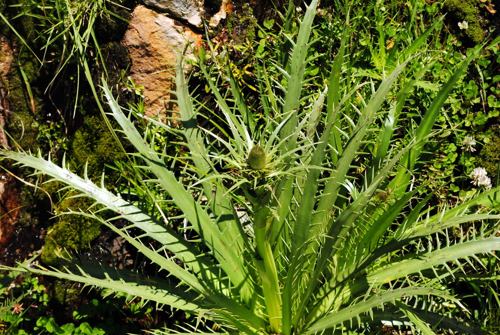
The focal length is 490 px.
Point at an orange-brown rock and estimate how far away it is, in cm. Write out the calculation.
Pixel: (156, 55)
Edges: (155, 11), (157, 114)
Apparent size = √((157 − 155)² + (114 − 11)²) = 103 px
True size ≈ 12.2 cm
Distance from the camera = focal length × true size ÷ apparent size = 490 × 12.2 ÷ 103 = 58.0 cm
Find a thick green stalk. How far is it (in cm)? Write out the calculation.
Pixel: (267, 271)
Edges: (259, 210), (276, 333)
Apparent size = √((276 − 259)² + (333 − 210)²) = 124 px
True size ≈ 10.4 cm
Distance from the camera = focal length × true size ÷ apparent size = 490 × 10.4 ÷ 124 = 41.1 cm
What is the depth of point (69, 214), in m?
0.592
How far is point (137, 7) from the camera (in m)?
0.574
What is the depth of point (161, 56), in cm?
57.7
